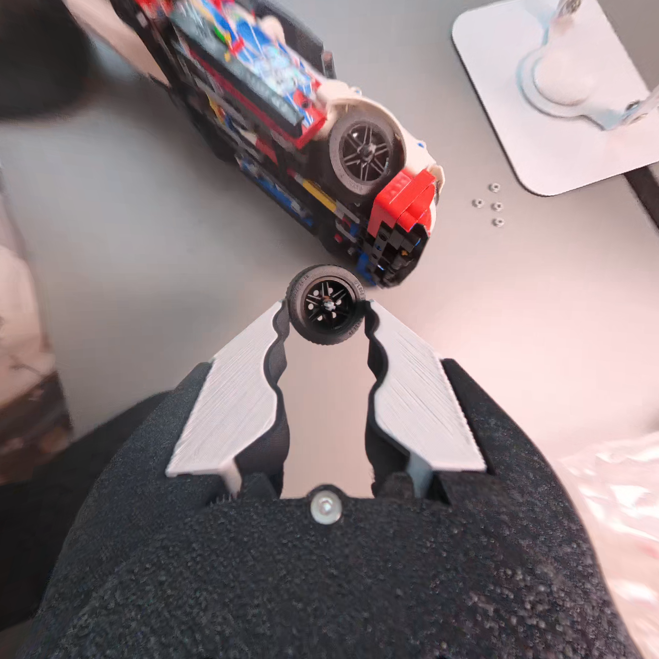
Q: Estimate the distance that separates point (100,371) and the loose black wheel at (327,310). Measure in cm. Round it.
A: My estimate is 24 cm.
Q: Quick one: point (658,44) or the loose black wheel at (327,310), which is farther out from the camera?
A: Point (658,44), it's more distant.
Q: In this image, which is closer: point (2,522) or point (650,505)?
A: Point (650,505) is nearer.
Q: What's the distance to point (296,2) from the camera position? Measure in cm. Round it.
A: That's 30 cm.
